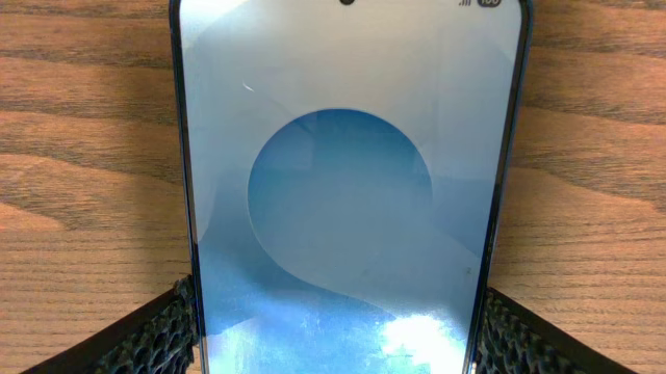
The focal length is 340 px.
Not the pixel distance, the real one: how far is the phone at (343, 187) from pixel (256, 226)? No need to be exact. 1 inch
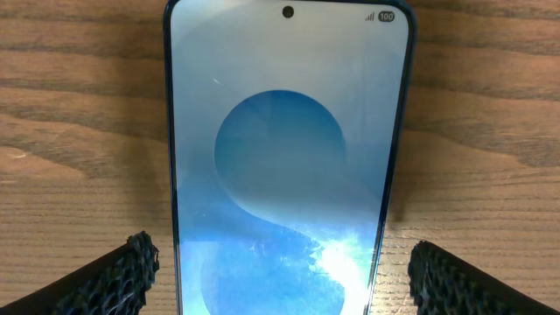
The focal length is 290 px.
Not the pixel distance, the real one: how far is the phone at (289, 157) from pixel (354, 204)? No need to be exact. 1 inch
